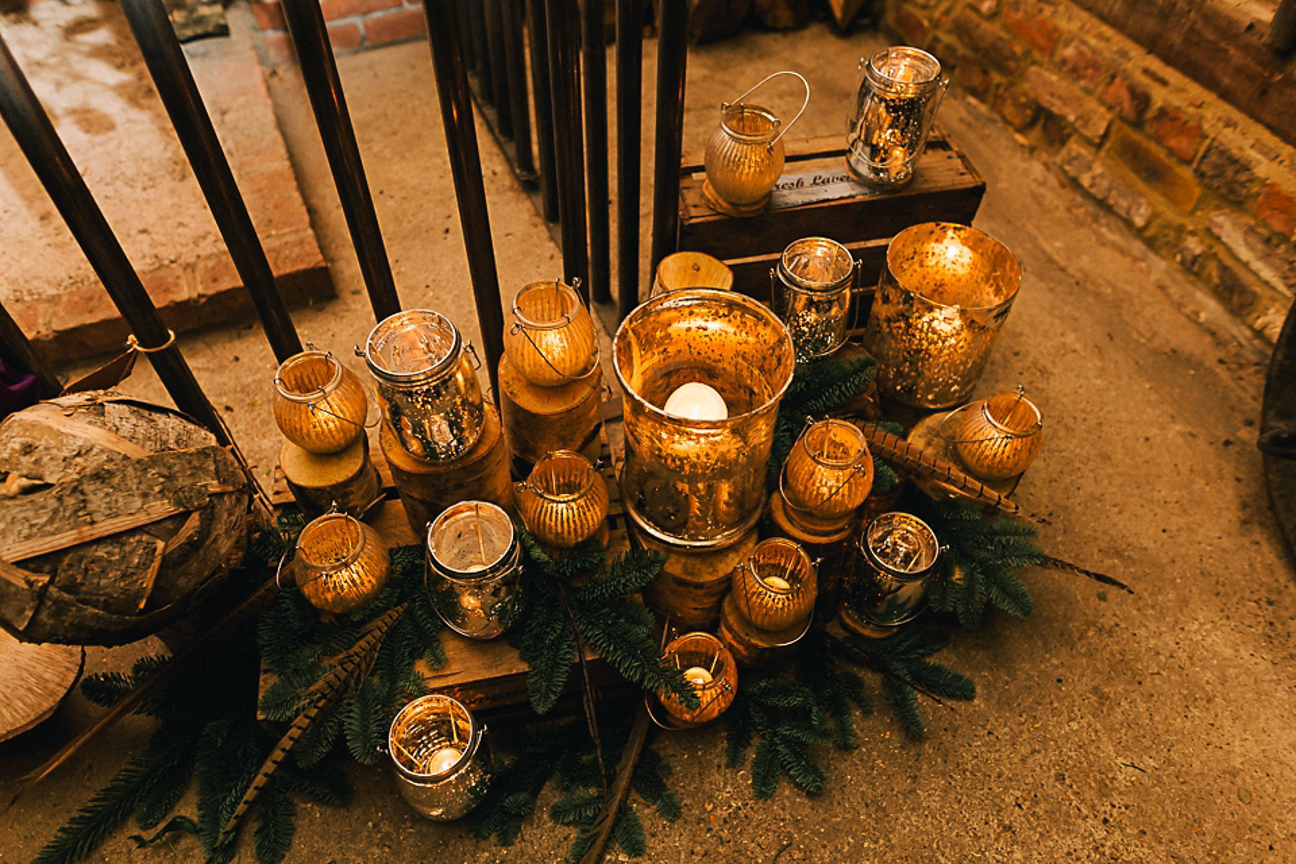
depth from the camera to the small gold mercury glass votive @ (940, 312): 106.1 cm
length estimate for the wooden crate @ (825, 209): 37.3 cm
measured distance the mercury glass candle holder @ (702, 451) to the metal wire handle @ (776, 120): 41.7 cm
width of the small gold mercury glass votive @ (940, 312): 14.3 cm
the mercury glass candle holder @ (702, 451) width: 14.4 cm
